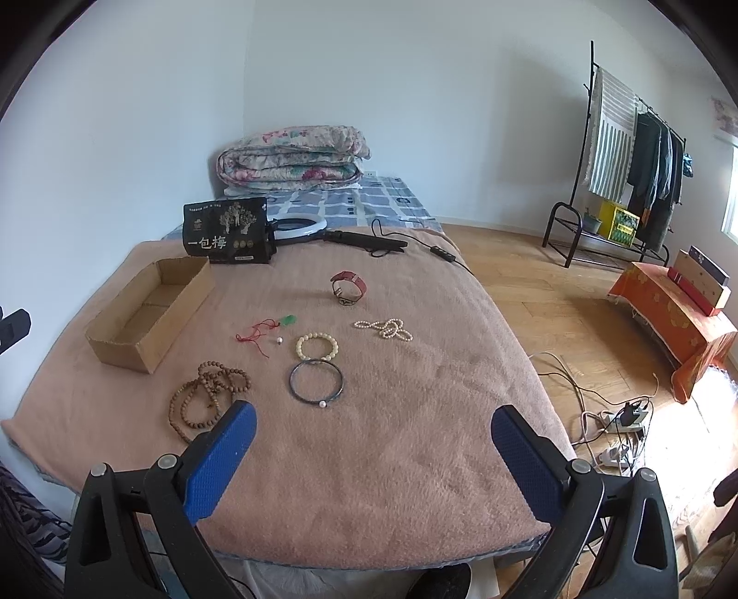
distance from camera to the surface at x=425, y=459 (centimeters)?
28.0 centimeters

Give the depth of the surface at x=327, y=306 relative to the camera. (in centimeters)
48.9 centimeters

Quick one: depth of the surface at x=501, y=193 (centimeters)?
175.5 centimeters

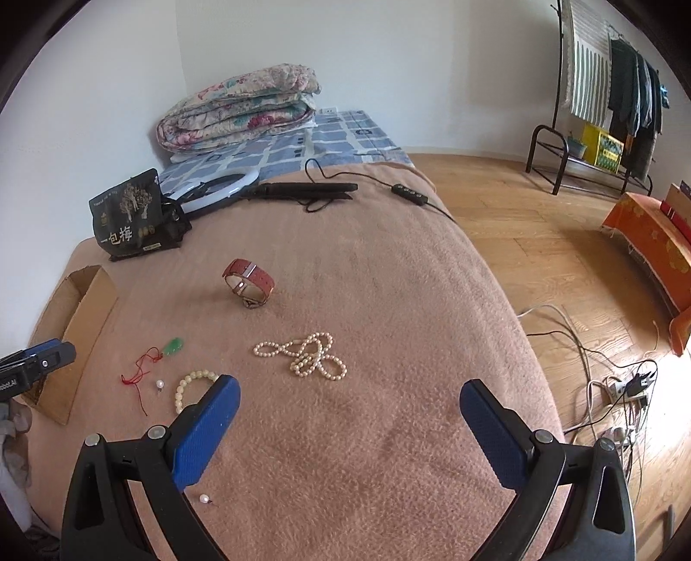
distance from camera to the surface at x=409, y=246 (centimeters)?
33.6 centimeters

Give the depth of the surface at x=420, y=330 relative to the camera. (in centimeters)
25.2 centimeters

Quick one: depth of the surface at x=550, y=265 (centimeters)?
75.5 centimeters

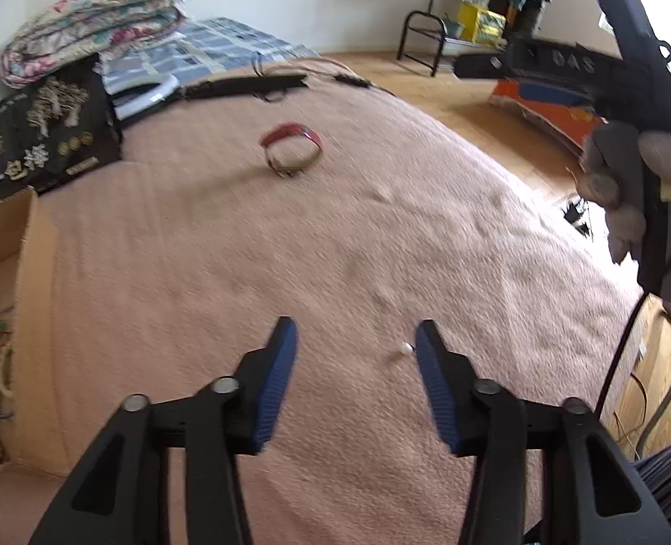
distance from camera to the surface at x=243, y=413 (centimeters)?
7.2 centimeters

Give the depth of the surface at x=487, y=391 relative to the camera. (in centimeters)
7.3 centimeters

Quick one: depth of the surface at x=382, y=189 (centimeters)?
32.0 centimeters

